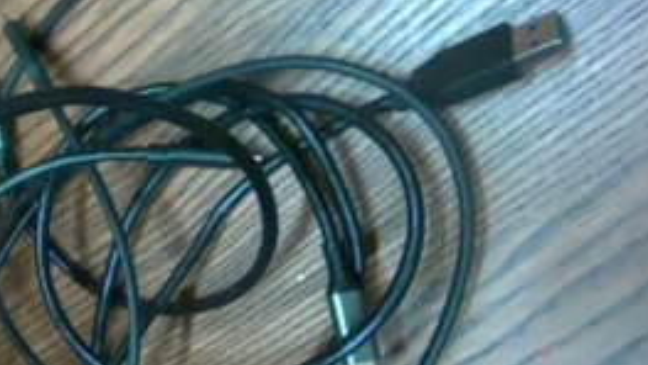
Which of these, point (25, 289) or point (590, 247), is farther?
point (25, 289)

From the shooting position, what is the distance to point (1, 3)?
0.281 metres

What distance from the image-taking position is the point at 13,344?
11.07 inches

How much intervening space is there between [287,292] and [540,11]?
0.366 feet

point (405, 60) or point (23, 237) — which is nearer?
point (405, 60)

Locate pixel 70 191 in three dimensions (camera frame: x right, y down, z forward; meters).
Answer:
(-0.093, 0.003, 0.283)

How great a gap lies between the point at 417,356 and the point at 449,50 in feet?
0.302

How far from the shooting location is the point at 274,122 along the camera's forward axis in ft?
0.827

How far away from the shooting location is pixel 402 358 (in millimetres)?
257

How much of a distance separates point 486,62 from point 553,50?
0.057 ft

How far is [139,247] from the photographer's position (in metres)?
0.277

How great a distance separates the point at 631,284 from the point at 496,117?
0.057 metres

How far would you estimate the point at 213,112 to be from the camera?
261 millimetres

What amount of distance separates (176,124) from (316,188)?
0.160ft

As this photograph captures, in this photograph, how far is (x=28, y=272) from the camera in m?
0.292

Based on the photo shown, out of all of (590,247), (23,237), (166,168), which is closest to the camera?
(590,247)

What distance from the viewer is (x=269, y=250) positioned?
0.256m

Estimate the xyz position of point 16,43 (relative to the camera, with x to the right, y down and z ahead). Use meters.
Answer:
(-0.109, -0.050, 0.271)

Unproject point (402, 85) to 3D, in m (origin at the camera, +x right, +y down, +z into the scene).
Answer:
(0.021, -0.028, 0.241)

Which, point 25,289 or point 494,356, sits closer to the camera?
point 494,356

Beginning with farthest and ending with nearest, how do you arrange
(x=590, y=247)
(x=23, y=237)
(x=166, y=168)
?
(x=23, y=237), (x=166, y=168), (x=590, y=247)

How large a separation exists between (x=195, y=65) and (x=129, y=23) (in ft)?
0.096

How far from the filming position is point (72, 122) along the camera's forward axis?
27.5 cm
